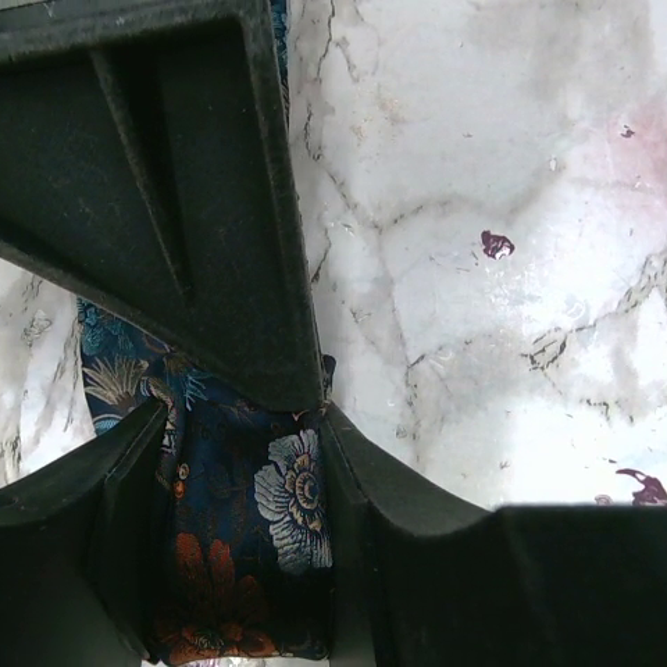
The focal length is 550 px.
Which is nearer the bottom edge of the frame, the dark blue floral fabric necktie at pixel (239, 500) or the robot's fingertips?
the dark blue floral fabric necktie at pixel (239, 500)
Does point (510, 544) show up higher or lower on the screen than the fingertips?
lower
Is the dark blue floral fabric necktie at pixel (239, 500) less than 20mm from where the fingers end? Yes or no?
no
